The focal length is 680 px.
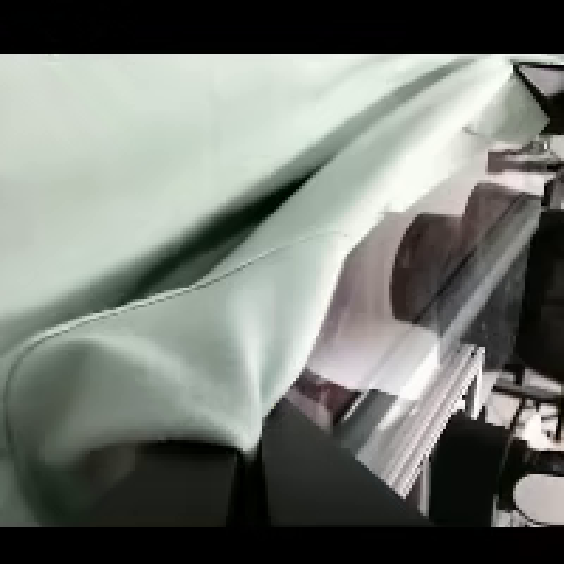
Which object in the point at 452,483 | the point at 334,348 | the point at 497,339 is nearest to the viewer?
the point at 334,348

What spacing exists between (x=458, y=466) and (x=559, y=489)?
102 mm

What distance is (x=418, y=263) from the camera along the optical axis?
0.670 meters

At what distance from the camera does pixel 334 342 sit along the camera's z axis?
20.95 inches

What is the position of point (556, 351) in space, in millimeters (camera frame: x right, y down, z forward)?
(668, 169, 1677)

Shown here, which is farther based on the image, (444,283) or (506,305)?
(506,305)

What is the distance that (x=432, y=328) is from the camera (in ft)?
2.448

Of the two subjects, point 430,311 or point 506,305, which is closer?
point 430,311

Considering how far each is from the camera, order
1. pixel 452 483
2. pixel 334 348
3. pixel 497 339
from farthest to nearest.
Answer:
pixel 497 339, pixel 452 483, pixel 334 348

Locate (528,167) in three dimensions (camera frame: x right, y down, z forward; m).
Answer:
(0.356, -0.165, 1.002)

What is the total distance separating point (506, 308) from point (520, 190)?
207 millimetres

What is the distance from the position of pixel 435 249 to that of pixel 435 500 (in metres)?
0.288

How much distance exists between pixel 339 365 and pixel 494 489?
0.290 meters

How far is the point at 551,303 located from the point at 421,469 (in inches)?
43.26

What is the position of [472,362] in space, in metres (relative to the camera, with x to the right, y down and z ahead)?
(0.245, 0.104, 0.882)

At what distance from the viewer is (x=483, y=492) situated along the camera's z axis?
28.71 inches

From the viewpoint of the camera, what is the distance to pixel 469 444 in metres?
0.747

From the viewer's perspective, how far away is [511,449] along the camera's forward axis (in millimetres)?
736

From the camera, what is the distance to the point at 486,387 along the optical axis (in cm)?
107.1

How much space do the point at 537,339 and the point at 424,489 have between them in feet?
3.522

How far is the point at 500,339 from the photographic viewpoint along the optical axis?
1.108 m

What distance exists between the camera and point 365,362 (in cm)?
59.6

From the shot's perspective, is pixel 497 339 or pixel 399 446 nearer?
pixel 399 446
